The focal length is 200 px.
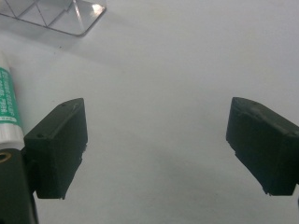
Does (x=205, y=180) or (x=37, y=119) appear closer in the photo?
(x=205, y=180)

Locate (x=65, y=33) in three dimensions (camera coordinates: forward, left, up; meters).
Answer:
(0.209, 0.088, 0.083)

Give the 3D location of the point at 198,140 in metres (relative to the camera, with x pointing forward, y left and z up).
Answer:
(0.150, -0.036, -0.021)

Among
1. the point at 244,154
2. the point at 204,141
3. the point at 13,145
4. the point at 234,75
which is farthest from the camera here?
the point at 234,75

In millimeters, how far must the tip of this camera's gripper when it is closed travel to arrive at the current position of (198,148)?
49

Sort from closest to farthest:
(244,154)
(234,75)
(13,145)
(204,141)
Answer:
(244,154)
(13,145)
(204,141)
(234,75)

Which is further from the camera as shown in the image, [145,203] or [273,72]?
[273,72]

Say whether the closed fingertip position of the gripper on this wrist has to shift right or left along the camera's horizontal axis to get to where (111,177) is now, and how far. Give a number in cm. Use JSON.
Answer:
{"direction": "left", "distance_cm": 3.0}

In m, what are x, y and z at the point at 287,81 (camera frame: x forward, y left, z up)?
(0.181, -0.121, 0.027)

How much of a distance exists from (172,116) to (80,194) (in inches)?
3.37

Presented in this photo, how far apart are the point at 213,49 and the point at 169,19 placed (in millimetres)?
62

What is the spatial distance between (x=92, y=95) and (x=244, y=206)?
0.14m

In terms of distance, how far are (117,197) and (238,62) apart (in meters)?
0.16

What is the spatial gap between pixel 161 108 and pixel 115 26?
113 millimetres

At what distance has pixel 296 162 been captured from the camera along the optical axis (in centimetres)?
7.4

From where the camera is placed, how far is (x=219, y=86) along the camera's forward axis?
0.18 m

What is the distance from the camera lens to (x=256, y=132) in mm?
83

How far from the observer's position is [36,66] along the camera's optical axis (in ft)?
0.60

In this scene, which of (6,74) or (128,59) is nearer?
(6,74)

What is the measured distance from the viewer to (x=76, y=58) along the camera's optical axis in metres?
0.19

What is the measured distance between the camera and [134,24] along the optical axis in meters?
0.22

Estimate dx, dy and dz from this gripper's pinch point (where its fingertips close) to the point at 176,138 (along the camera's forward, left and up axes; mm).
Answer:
(38, -15, -11)

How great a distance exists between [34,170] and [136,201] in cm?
7.9

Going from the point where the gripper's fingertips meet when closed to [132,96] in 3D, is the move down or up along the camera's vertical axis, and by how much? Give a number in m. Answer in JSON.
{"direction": "up", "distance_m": 0.021}

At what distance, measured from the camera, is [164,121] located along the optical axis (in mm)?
158

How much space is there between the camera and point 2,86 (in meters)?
0.15

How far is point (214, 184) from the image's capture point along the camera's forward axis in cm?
13.4
